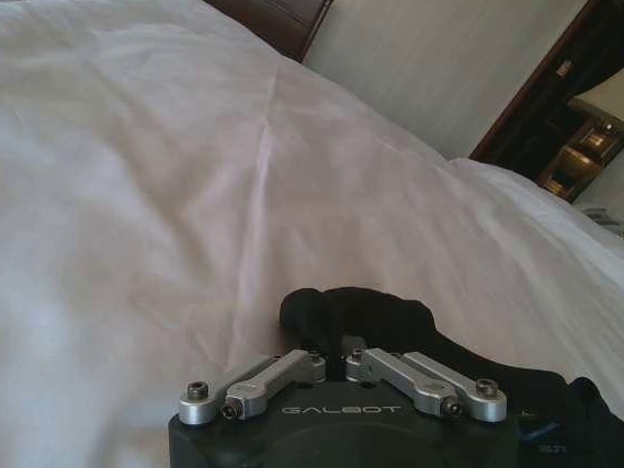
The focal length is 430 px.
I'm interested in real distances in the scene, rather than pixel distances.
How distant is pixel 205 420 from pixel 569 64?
363.2 centimetres

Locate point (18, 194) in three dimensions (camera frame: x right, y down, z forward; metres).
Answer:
(-0.137, -0.018, 0.199)

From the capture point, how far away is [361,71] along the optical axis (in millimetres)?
3106

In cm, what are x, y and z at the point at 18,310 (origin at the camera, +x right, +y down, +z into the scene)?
(-10.5, 2.8, 15.2)

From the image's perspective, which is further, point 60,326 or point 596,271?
point 596,271

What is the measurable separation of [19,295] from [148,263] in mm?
55

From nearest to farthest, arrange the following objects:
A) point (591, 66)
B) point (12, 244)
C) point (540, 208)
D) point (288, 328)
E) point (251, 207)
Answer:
point (12, 244) < point (288, 328) < point (251, 207) < point (540, 208) < point (591, 66)

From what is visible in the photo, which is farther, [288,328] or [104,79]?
[104,79]

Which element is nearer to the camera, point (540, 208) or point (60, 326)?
point (60, 326)

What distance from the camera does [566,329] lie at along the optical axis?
47.3 cm

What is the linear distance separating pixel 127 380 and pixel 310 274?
136 mm

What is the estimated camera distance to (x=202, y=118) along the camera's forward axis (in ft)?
1.337

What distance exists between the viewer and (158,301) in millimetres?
184

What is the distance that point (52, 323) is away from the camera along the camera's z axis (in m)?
0.153

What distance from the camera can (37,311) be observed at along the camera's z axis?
0.507ft

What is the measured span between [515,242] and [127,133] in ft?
1.878

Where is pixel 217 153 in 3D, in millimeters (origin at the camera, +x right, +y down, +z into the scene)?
(-77, -65, 354)

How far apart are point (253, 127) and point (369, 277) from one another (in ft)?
0.715

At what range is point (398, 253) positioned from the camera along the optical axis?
1.279ft

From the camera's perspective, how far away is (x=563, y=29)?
307.1 centimetres

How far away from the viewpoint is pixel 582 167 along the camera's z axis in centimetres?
210.8

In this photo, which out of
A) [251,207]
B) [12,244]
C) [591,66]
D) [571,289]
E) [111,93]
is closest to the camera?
[12,244]

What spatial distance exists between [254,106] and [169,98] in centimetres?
11.9
